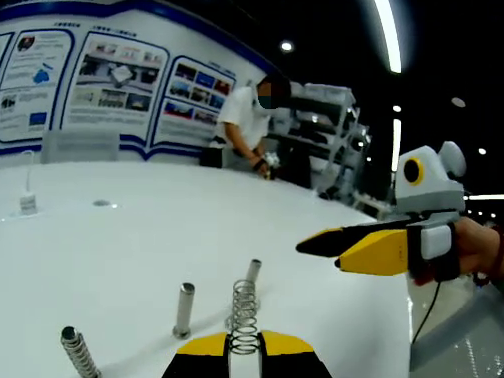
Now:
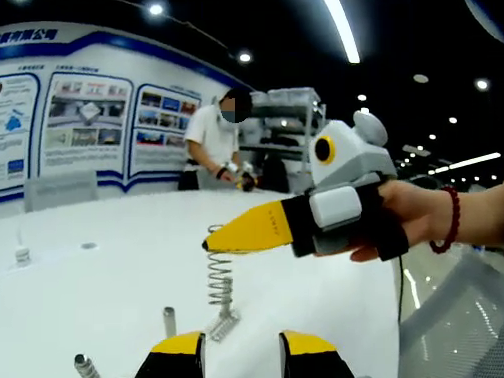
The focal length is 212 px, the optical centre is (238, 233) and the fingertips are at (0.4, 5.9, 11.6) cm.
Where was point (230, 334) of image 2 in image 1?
[248, 324]
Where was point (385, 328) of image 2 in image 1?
[399, 344]
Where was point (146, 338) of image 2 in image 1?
[152, 317]
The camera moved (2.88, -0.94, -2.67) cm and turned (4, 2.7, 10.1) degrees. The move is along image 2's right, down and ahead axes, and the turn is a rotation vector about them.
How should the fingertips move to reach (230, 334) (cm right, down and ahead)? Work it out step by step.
In image 1: (248, 324)
Lens distortion: too large to triangulate
Estimated depth ~ 23.5 cm
Right of the camera ~ -1.0 cm
Down from the camera ~ 12.2 cm
Offset = (right, down, depth) - fingertips = (-1.0, 12.2, 23.5) - (0.4, 5.9, 11.6) = (-1.4, 6.3, 11.9) cm
Between the fingers? no
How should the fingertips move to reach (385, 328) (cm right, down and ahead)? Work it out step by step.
In image 1: (399, 344)
Lens distortion: too large to triangulate
Estimated depth ~ 23.9 cm
Right of the camera ~ 22.1 cm
Down from the camera ~ 14.4 cm
Offset = (right, down, depth) - fingertips = (22.1, 14.4, 23.9) - (0.4, 5.9, 11.6) = (21.7, 8.5, 12.3) cm
Between the fingers? no
